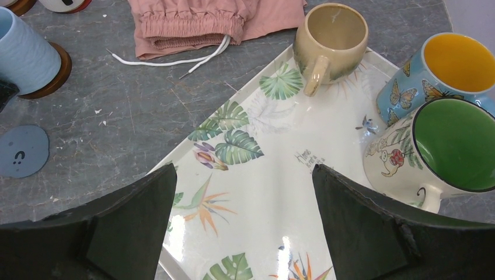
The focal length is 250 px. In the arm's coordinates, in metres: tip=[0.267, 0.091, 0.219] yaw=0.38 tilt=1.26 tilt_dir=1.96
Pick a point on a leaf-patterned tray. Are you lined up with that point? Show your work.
Leaf-patterned tray: pixel (244, 233)
Where the gripper would land, going straight down: (249, 208)
Gap right in the image ~ -0.006 m
Gap up in the image ~ -0.032 m
Image right, in the arm's axes = (cos(yaw), sin(yaw)) = (cos(0.38), sin(0.38)) = (0.929, 0.371)
Image up, in the arm's axes = (-sin(yaw), cos(yaw)) = (-0.371, 0.929)
Move = gap right * image right + gap up * image up = -0.006 * (0.929, 0.371) + (-0.032) * (-0.371, 0.929) = (0.006, -0.032) m
Goal = tip + move = (0.267, 0.091) + (0.006, -0.032) = (0.273, 0.059) m
Distance to move = sqrt(0.006**2 + (-0.032)**2) = 0.033 m
Lined up (within 0.02 m)? 0.033 >= 0.02, so no
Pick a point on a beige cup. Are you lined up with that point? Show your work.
Beige cup: pixel (324, 59)
Where the gripper would land, going straight down: (249, 208)
Gap right in the image ~ 0.100 m
Gap up in the image ~ 0.178 m
Image right, in the arm's axes = (cos(yaw), sin(yaw)) = (cos(0.38), sin(0.38)) = (0.929, 0.371)
Image up, in the arm's axes = (-sin(yaw), cos(yaw)) = (-0.371, 0.929)
Move = gap right * image right + gap up * image up = 0.100 * (0.929, 0.371) + 0.178 * (-0.371, 0.929) = (0.027, 0.202) m
Goal = tip + move = (0.267, 0.091) + (0.027, 0.202) = (0.294, 0.293) m
Distance to move = sqrt(0.027**2 + 0.202**2) = 0.204 m
Lined up (within 0.02 m)? 0.204 >= 0.02, so no
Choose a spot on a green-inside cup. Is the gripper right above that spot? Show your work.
Green-inside cup: pixel (452, 125)
Where the gripper would land, going straight down: (249, 208)
Gap right in the image ~ 0.243 m
Gap up in the image ~ 0.086 m
Image right, in the arm's axes = (cos(yaw), sin(yaw)) = (cos(0.38), sin(0.38)) = (0.929, 0.371)
Image up, in the arm's axes = (-sin(yaw), cos(yaw)) = (-0.371, 0.929)
Move = gap right * image right + gap up * image up = 0.243 * (0.929, 0.371) + 0.086 * (-0.371, 0.929) = (0.194, 0.170) m
Goal = tip + move = (0.267, 0.091) + (0.194, 0.170) = (0.461, 0.261) m
Distance to move = sqrt(0.194**2 + 0.170**2) = 0.258 m
Lined up (within 0.02 m)? 0.258 >= 0.02, so no
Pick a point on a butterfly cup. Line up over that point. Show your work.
Butterfly cup: pixel (449, 69)
Where the gripper would land, going straight down: (249, 208)
Gap right in the image ~ 0.258 m
Gap up in the image ~ 0.162 m
Image right, in the arm's axes = (cos(yaw), sin(yaw)) = (cos(0.38), sin(0.38)) = (0.929, 0.371)
Image up, in the arm's axes = (-sin(yaw), cos(yaw)) = (-0.371, 0.929)
Move = gap right * image right + gap up * image up = 0.258 * (0.929, 0.371) + 0.162 * (-0.371, 0.929) = (0.180, 0.246) m
Goal = tip + move = (0.267, 0.091) + (0.180, 0.246) = (0.447, 0.337) m
Distance to move = sqrt(0.180**2 + 0.246**2) = 0.305 m
Lined up already (within 0.02 m)? 0.305 >= 0.02, so no
